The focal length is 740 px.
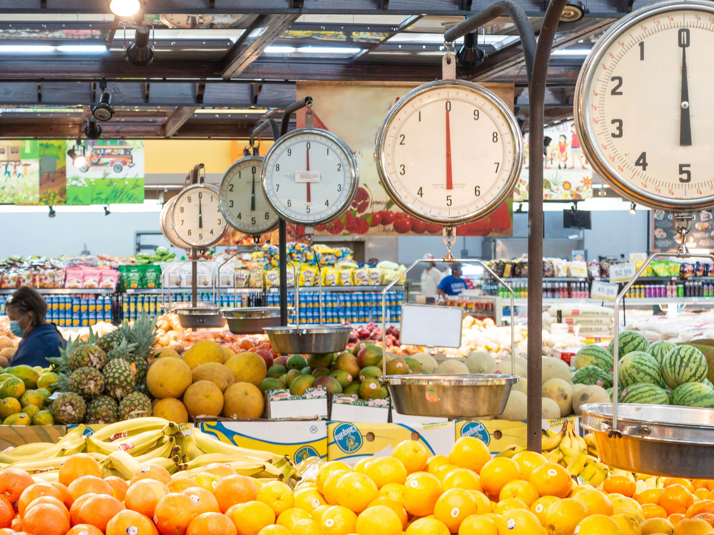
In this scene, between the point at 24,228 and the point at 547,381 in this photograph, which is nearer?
the point at 547,381

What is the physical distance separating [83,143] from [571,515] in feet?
26.2

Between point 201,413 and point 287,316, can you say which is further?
point 287,316

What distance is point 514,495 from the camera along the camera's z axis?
1.50 meters

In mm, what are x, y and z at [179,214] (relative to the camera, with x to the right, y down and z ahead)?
(-1161, -349, 4934)

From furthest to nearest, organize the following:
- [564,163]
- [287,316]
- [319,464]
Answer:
1. [564,163]
2. [287,316]
3. [319,464]

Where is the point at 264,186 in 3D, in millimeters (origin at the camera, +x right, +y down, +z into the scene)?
(-401, -353, 3254)

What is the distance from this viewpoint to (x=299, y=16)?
11.9ft

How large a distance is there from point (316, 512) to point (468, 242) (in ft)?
52.0

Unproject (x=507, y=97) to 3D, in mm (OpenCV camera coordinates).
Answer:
(966, -1096, 4707)

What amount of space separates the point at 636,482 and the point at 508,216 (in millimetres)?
3205

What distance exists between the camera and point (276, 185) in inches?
129

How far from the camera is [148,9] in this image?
11.2 feet

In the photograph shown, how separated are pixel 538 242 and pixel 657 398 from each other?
5.28 feet

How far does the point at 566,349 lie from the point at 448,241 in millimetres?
3475

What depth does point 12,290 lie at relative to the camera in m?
7.97

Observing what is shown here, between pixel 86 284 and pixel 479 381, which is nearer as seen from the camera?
pixel 479 381

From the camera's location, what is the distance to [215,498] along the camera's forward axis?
1618 millimetres

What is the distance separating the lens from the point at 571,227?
1212 cm

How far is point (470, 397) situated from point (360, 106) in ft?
10.7

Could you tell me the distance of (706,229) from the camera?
396 inches

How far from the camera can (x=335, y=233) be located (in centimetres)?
493

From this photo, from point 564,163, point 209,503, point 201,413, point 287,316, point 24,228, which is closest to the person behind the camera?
point 209,503
